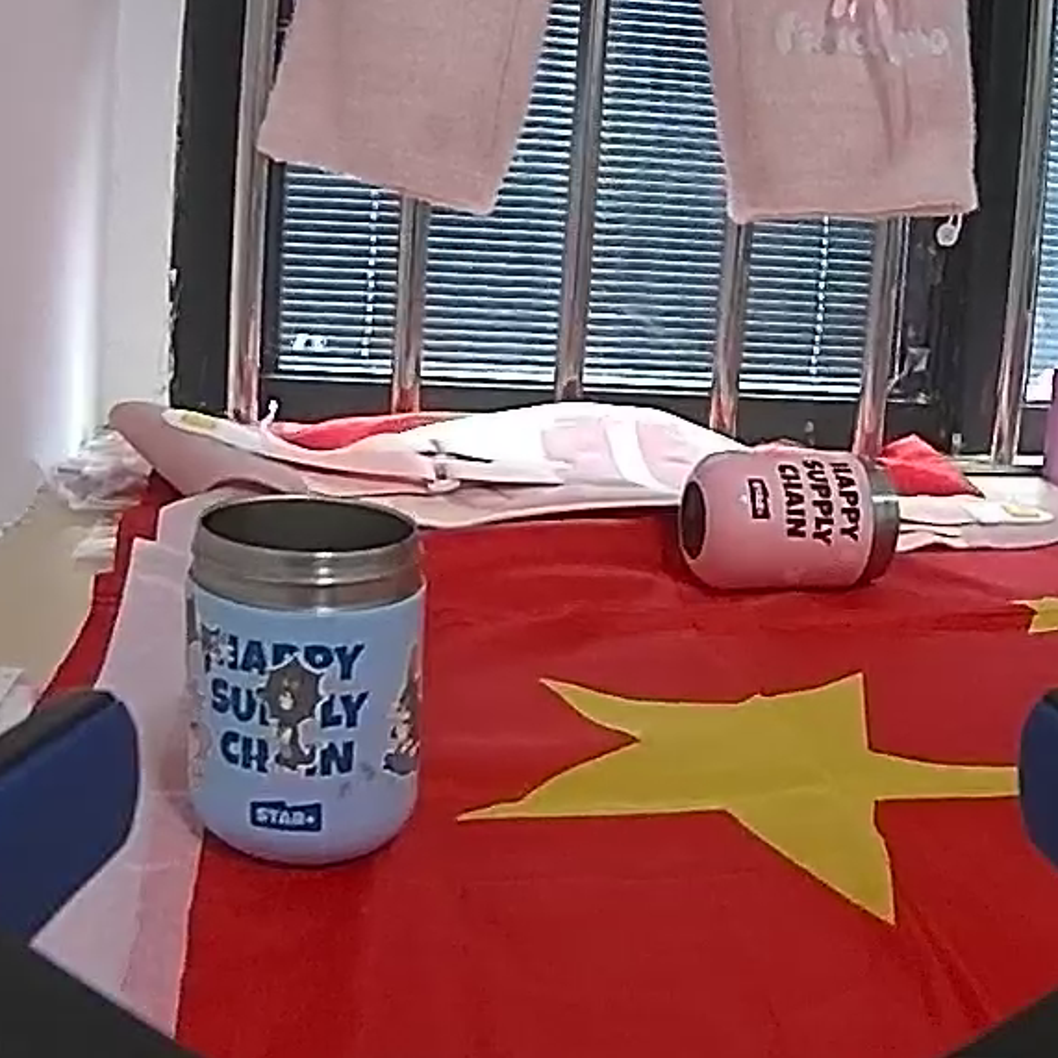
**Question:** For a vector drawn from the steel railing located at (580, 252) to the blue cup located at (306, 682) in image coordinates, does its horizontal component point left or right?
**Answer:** left

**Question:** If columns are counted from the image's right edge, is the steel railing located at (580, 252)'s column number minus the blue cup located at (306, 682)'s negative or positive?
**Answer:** negative

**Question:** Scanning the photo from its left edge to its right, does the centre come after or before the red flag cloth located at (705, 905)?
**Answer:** before

